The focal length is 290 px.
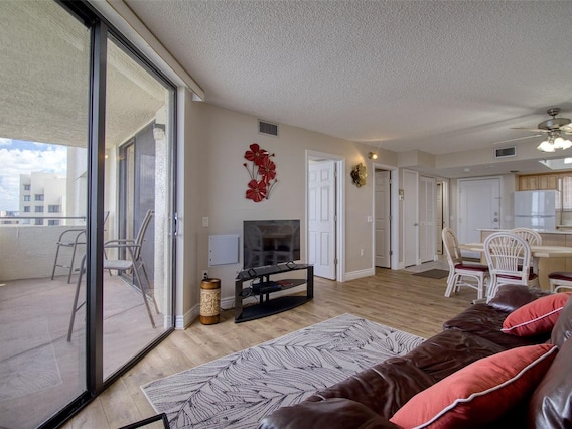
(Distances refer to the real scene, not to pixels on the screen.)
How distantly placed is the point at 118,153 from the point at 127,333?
1564mm

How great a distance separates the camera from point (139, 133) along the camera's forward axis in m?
2.87

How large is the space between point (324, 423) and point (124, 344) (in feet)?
7.53

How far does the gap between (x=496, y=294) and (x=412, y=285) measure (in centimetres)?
253

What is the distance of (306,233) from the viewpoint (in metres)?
4.38

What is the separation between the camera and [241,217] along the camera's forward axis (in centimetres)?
371

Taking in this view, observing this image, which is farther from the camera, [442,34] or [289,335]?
[289,335]

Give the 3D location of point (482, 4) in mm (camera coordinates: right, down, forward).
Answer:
(1231, -1310, 1738)

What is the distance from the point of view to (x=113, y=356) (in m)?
2.22

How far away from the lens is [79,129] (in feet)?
6.11

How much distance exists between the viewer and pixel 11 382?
147cm

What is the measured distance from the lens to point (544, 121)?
3.62 meters

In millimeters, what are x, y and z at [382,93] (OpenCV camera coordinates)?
(1049, -1316, 3067)

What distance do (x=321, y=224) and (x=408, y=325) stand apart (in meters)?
2.46

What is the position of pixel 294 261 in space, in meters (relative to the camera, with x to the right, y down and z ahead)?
(0.13, 0.68, 4.15)

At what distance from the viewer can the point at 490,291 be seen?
3.49 meters

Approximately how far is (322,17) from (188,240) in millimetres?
2344

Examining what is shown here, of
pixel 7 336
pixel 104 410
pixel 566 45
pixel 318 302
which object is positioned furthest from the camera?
pixel 318 302

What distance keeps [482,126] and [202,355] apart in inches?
185

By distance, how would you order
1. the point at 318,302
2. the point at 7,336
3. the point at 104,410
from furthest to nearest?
the point at 318,302
the point at 104,410
the point at 7,336

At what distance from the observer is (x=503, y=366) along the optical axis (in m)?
0.80

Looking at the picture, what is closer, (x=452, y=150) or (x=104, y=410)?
(x=104, y=410)

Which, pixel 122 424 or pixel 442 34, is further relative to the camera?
pixel 442 34
